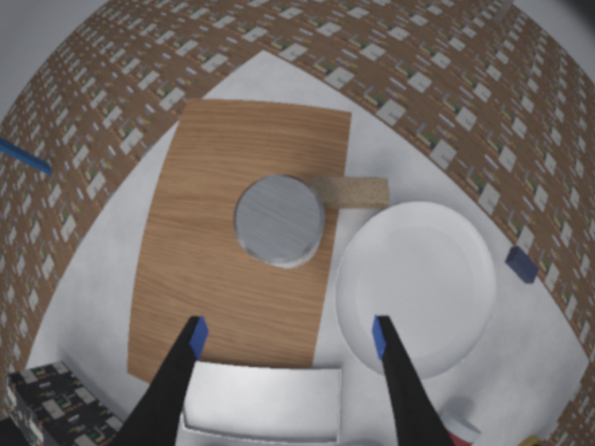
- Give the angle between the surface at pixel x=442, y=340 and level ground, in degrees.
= 1
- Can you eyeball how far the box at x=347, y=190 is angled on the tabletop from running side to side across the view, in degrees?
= 0
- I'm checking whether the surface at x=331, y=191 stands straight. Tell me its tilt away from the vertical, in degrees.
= 90
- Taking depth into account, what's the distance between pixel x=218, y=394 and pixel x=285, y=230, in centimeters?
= 24.4
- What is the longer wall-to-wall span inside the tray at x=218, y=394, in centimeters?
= 20.5
